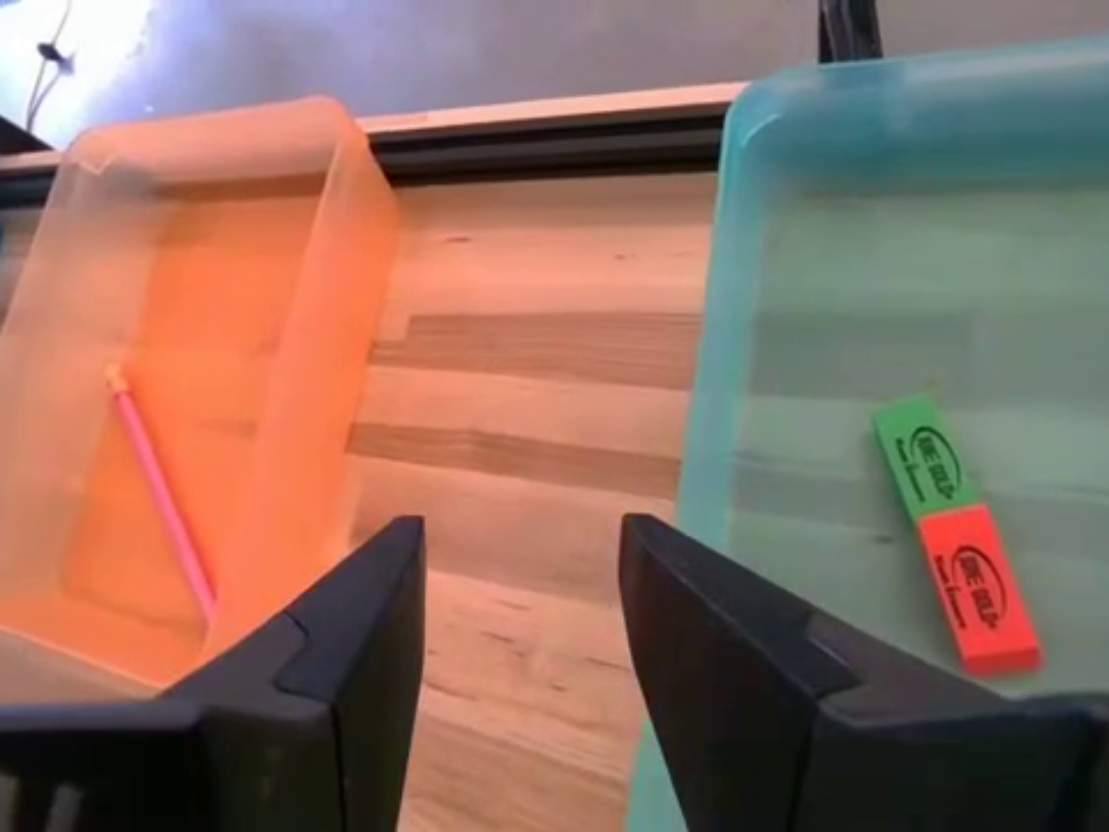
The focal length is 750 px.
Image-space vertical direction of the green eraser at pixel (925, 465) relative to the red-orange eraser at pixel (978, 592): up or down?
a: down
b: up
Answer:
b
Does the green eraser at pixel (925, 465) measure wider than 40 mm?
a: Yes
b: No
Answer:
b
